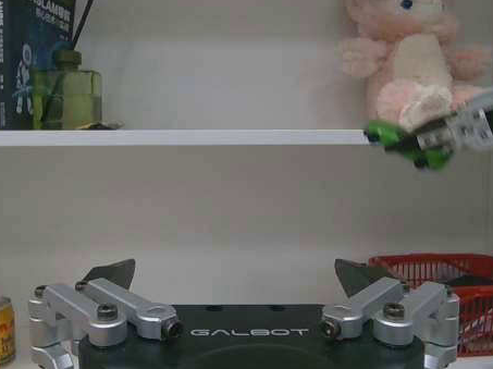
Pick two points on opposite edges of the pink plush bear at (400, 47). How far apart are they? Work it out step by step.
Actual size ≈ 17.1 cm
Opposite edges: (362, 78), (447, 12)
Size in the image = √((447 − 362)² + (78 − 12)²) = 108 px
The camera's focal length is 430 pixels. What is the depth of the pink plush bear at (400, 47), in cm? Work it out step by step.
Distance from the camera = focal length × actual size / size in the image = 430 × 17.1 / 108 = 68.1 cm
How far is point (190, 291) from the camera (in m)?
0.785
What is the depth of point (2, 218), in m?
0.753
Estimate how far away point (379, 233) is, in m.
0.804
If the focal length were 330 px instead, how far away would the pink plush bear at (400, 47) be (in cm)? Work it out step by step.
Distance from the camera = focal length × actual size / size in the image = 330 × 17.1 / 108 = 52.3 cm
